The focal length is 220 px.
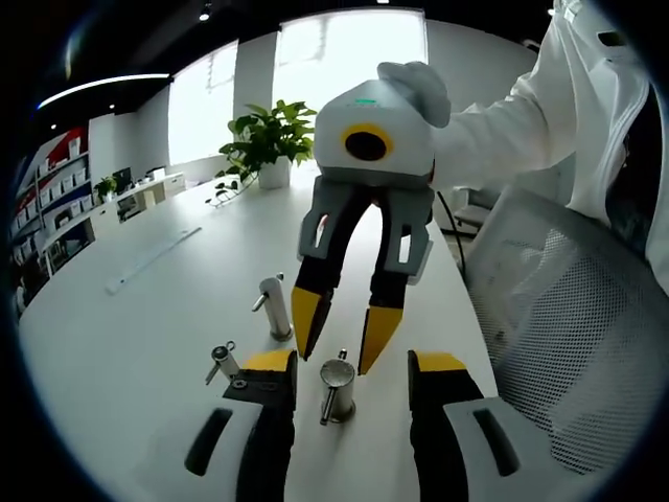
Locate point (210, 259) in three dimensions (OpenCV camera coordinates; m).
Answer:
(-0.244, 0.009, 0.336)

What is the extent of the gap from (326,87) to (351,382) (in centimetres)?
270.6

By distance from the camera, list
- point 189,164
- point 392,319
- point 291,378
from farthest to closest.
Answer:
1. point 189,164
2. point 392,319
3. point 291,378

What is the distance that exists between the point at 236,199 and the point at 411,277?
2.401ft

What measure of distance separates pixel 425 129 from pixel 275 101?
2.859 metres

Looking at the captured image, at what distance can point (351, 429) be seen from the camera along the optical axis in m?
0.131

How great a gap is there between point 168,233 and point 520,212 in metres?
0.745

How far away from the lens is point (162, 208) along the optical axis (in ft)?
2.174

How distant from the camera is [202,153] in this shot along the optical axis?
266.2 centimetres

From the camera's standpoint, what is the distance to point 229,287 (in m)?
0.277

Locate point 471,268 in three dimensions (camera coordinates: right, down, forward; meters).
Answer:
(0.199, 0.022, 0.318)

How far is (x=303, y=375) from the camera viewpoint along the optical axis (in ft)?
0.569

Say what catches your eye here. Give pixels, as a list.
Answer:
- window [349,63]

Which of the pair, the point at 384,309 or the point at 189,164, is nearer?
the point at 384,309

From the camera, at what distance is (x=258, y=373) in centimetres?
8.1

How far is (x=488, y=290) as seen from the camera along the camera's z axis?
27.8 cm

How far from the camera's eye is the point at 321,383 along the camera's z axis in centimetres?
16.8

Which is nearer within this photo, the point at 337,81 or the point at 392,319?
the point at 392,319
